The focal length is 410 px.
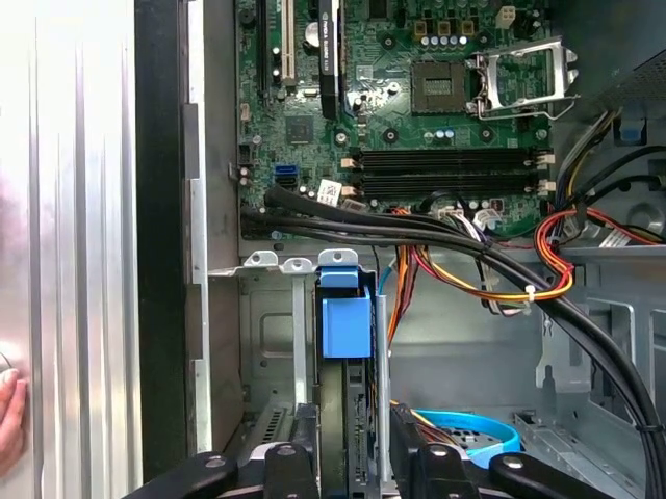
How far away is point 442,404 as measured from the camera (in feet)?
1.11

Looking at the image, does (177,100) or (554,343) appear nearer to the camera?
(177,100)

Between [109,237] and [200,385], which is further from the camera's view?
[109,237]

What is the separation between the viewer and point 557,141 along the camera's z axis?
0.33 metres

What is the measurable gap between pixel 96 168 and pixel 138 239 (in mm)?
223

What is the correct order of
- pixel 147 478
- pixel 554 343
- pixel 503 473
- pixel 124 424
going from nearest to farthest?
pixel 503 473
pixel 147 478
pixel 554 343
pixel 124 424

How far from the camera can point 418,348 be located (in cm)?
34.0

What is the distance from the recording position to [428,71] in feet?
1.06

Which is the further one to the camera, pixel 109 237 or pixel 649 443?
pixel 109 237

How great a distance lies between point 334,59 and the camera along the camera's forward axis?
0.26m

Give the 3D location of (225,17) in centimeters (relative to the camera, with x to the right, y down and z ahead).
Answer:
(-8.1, -17.8, 30.5)

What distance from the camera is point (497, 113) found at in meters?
0.32

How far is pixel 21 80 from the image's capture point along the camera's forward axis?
1.136ft

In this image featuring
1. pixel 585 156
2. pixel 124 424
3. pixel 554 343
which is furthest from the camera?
pixel 124 424

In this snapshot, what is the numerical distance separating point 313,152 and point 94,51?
209mm

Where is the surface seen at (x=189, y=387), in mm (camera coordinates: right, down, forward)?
(-60, 55, 170)

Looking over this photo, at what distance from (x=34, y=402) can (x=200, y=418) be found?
0.876ft

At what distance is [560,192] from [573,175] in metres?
0.02

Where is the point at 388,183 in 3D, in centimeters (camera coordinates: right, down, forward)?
(4.2, -5.4, 31.6)

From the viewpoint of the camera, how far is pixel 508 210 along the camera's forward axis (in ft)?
1.06

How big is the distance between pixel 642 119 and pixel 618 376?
232 mm

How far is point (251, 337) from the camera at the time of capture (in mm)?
337

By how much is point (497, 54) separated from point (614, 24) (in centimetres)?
7.7
